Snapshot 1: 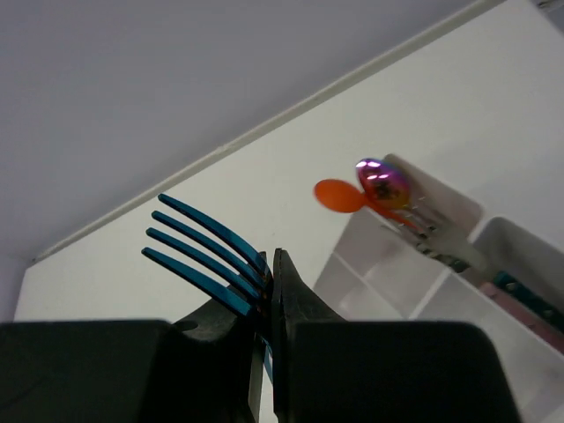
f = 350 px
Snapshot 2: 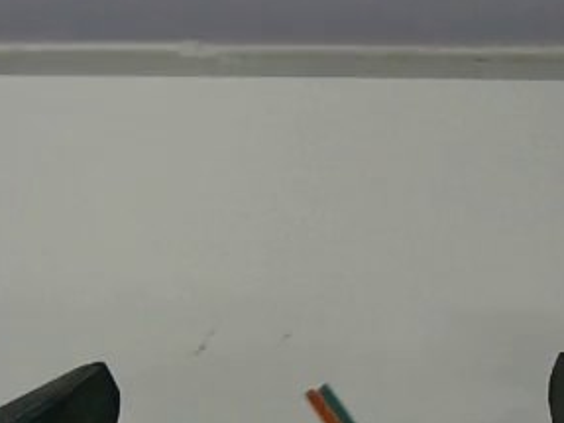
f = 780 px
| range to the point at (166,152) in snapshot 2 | 19.0 inches |
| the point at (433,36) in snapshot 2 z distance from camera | 20.4 inches |
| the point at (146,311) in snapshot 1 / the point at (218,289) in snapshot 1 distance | 20.6 inches |
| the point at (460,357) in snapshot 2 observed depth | 15.1 inches |
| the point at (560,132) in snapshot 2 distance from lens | 18.0 inches |
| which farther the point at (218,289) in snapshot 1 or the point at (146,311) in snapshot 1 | the point at (146,311) in snapshot 1 |
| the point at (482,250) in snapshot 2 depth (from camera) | 16.5 inches |
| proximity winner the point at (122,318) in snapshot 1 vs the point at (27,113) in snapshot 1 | the point at (27,113) in snapshot 1 |
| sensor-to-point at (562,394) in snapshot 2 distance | 5.3 inches |
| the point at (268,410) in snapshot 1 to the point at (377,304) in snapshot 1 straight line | 13.0 inches |
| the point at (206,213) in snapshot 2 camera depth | 17.9 inches |
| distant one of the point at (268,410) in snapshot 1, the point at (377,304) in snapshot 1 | the point at (377,304) in snapshot 1 |
